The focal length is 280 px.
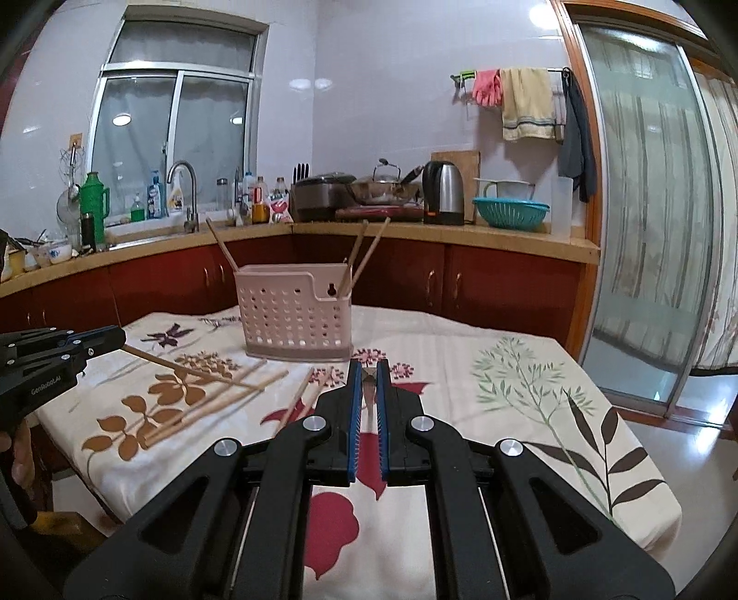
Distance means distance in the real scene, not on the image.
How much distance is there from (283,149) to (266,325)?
1.62 metres

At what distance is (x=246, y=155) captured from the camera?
156.7cm

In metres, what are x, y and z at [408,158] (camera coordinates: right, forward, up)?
(0.207, 1.354, 0.726)

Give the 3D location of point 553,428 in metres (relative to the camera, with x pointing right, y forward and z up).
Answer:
(0.223, 0.265, -0.158)

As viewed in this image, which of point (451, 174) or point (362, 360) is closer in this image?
point (362, 360)

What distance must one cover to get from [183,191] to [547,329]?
5.730 ft

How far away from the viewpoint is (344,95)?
1506 mm

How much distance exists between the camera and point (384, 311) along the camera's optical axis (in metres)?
0.71

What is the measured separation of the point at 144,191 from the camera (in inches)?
41.88

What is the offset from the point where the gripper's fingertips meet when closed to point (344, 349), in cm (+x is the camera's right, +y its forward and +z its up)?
(-4.0, 31.2, -4.5)

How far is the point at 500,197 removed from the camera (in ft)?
3.09

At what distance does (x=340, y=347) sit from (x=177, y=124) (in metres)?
1.76

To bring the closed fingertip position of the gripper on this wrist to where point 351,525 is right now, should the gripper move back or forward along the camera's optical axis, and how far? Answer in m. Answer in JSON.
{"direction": "forward", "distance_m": 0.047}

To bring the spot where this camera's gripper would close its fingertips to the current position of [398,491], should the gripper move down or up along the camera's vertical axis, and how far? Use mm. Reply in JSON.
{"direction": "down", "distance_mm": 138}

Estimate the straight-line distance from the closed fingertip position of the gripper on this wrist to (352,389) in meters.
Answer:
0.03

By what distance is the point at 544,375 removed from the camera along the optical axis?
0.38 metres

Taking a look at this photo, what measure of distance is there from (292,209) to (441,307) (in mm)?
978

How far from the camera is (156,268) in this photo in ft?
2.50

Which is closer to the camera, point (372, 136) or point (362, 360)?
point (362, 360)

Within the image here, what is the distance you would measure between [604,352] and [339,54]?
8.086 ft

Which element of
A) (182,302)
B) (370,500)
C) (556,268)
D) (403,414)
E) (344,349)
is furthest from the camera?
(182,302)

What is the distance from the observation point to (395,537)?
0.16 meters

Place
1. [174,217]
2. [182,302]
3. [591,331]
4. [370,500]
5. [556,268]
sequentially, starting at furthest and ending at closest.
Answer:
[174,217] → [591,331] → [182,302] → [556,268] → [370,500]

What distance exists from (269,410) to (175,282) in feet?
2.55

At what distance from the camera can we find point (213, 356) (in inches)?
17.40

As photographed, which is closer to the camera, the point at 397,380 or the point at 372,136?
the point at 397,380

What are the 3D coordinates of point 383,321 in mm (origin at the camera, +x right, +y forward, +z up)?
(31, 641, -54)
